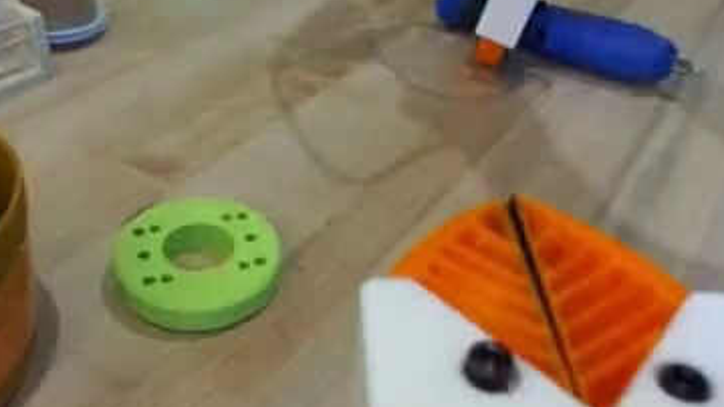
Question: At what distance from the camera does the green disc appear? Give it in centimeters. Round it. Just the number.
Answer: 41

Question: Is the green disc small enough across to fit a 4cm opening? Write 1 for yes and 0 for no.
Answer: 0

